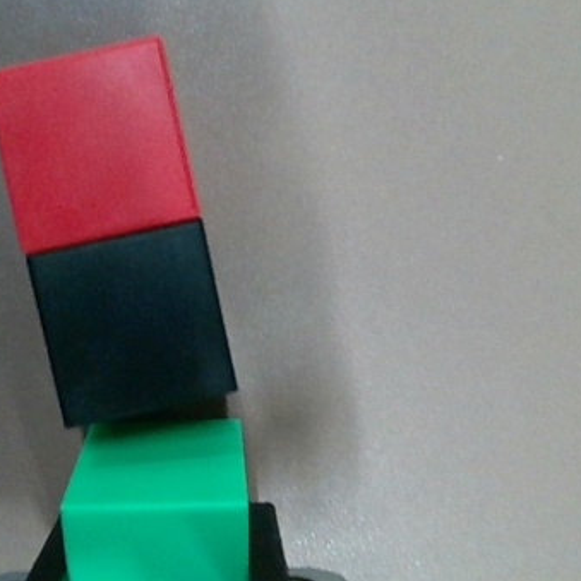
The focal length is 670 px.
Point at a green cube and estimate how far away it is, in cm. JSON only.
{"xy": [156, 504], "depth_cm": 12.2}
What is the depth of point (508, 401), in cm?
16.8
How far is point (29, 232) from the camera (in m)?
0.12
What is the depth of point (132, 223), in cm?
12.2
